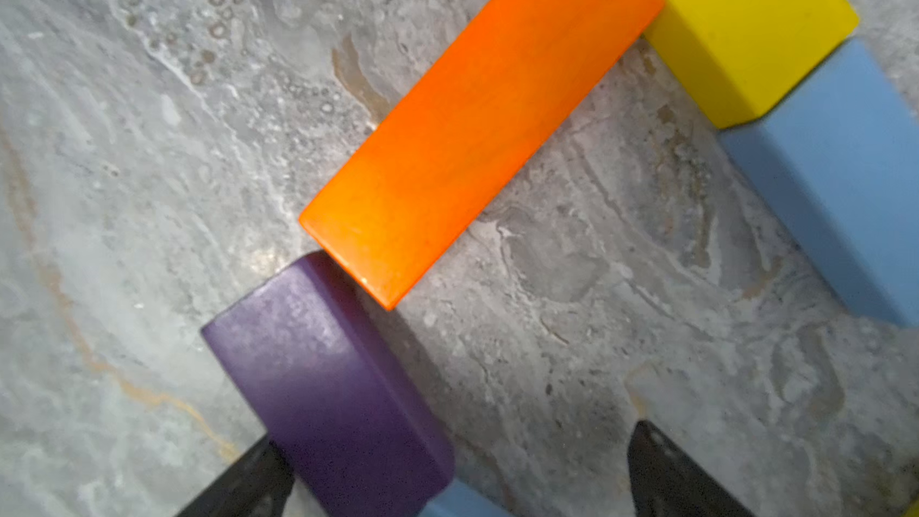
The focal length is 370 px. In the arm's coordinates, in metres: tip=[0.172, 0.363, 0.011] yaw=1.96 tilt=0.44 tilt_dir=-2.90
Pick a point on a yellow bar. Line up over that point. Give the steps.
Yellow bar: pixel (759, 14)
Spot straight below the gripper: (466, 435)
Gap right in the picture ≈ 0.063 m
Gap up in the picture ≈ 0.098 m
Picture right, in the arm's axes = (cos(yaw), sin(yaw)) = (cos(1.96), sin(1.96)) = (-0.379, 0.925)
Picture up, in the arm's axes = (-sin(yaw), cos(yaw)) = (-0.925, -0.379)
Move = gap right · picture right + gap up · picture up = 0.063 · (-0.379, 0.925) + 0.098 · (-0.925, -0.379) = (-0.115, 0.021) m
New position = tip + move = (0.172, 0.363) + (-0.115, 0.021) = (0.057, 0.384) m
Distance to move = √((-0.115)² + 0.021²) = 0.117 m
Lined up before the move (within 0.02 m)? 0.117 ≥ 0.02, so no
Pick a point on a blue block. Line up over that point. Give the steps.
Blue block: pixel (846, 168)
Spot straight below the gripper: (466, 435)
Gap right in the picture ≈ 0.086 m
Gap up in the picture ≈ 0.066 m
Picture right, in the arm's axes = (cos(yaw), sin(yaw)) = (cos(1.96), sin(1.96)) = (-0.379, 0.925)
Picture up, in the arm's axes = (-sin(yaw), cos(yaw)) = (-0.925, -0.379)
Move = gap right · picture right + gap up · picture up = 0.086 · (-0.379, 0.925) + 0.066 · (-0.925, -0.379) = (-0.094, 0.055) m
New position = tip + move = (0.172, 0.363) + (-0.094, 0.055) = (0.078, 0.418) m
Distance to move = √((-0.094)² + 0.055²) = 0.109 m
Lined up before the move (within 0.02 m)? 0.109 ≥ 0.02, so no
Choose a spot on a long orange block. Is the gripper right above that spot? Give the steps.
Long orange block: pixel (577, 2)
Spot straight below the gripper: (466, 435)
Gap right in the picture ≈ 0.022 m
Gap up in the picture ≈ 0.099 m
Picture right, in the arm's axes = (cos(yaw), sin(yaw)) = (cos(1.96), sin(1.96)) = (-0.379, 0.925)
Picture up, in the arm's axes = (-sin(yaw), cos(yaw)) = (-0.925, -0.379)
Move = gap right · picture right + gap up · picture up = 0.022 · (-0.379, 0.925) + 0.099 · (-0.925, -0.379) = (-0.100, -0.017) m
New position = tip + move = (0.172, 0.363) + (-0.100, -0.017) = (0.072, 0.346) m
Distance to move = √((-0.100)² + (-0.017)²) = 0.101 m
Lined up (within 0.02 m)? 0.101 ≥ 0.02, so no
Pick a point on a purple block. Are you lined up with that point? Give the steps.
Purple block: pixel (299, 347)
Spot straight below the gripper: (466, 435)
Gap right in the picture ≈ -0.038 m
Gap up in the picture ≈ 0.028 m
Picture right, in the arm's axes = (cos(yaw), sin(yaw)) = (cos(1.96), sin(1.96)) = (-0.379, 0.925)
Picture up, in the arm's axes = (-sin(yaw), cos(yaw)) = (-0.925, -0.379)
Move = gap right · picture right + gap up · picture up = -0.038 · (-0.379, 0.925) + 0.028 · (-0.925, -0.379) = (-0.011, -0.046) m
New position = tip + move = (0.172, 0.363) + (-0.011, -0.046) = (0.161, 0.317) m
Distance to move = √((-0.011)² + (-0.046)²) = 0.047 m
Lined up (within 0.02 m)? 0.047 ≥ 0.02, so no
